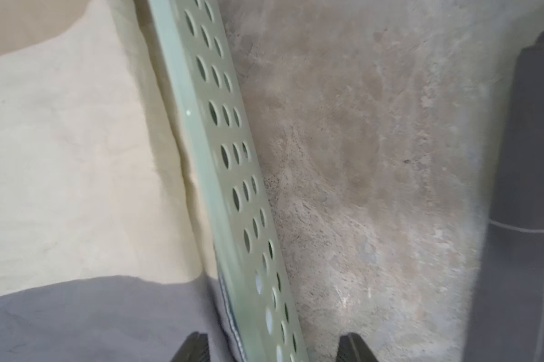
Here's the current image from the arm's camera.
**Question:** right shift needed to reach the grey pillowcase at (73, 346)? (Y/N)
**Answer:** N

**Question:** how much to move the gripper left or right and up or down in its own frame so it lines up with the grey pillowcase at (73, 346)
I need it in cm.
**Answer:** left: 10.8, down: 6.6

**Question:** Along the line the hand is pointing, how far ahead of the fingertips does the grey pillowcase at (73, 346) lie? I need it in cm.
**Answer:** 4.2

